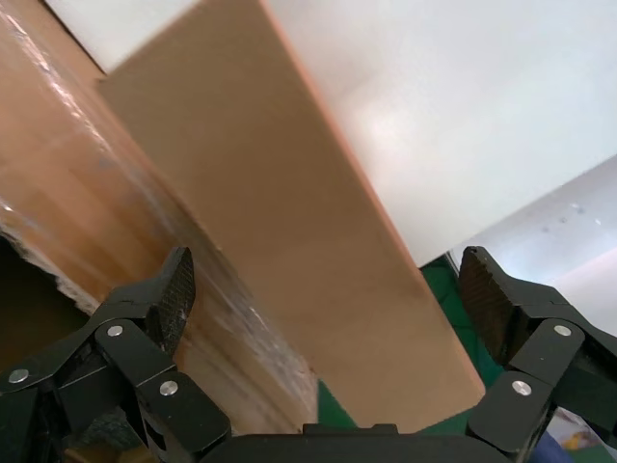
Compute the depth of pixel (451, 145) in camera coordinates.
401 mm
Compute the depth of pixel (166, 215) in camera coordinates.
308 mm
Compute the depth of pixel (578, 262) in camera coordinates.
877 mm
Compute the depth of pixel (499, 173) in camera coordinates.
422 mm
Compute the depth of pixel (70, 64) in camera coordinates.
298 mm
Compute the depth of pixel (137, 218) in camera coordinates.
279 mm
